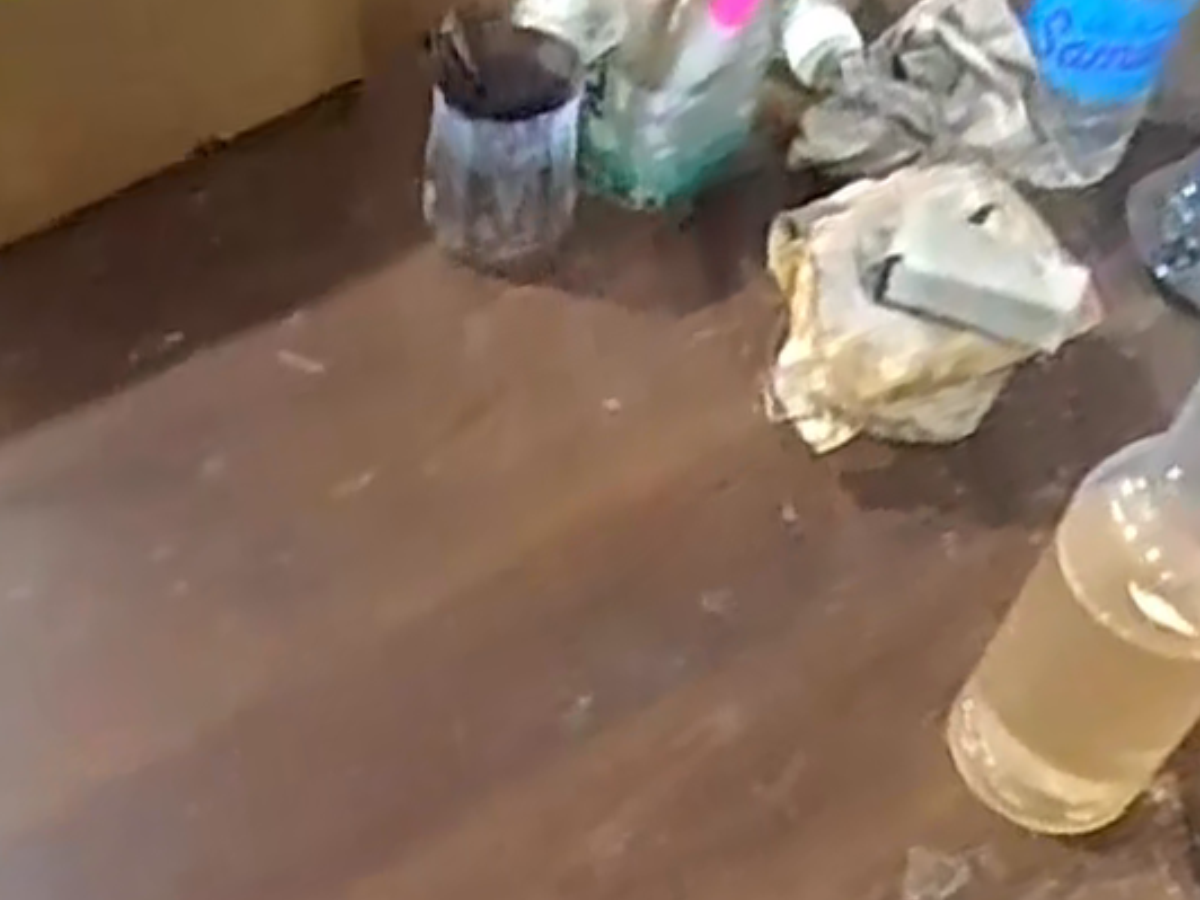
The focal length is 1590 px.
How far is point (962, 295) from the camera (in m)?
0.56
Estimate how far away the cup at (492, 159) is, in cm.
66.4
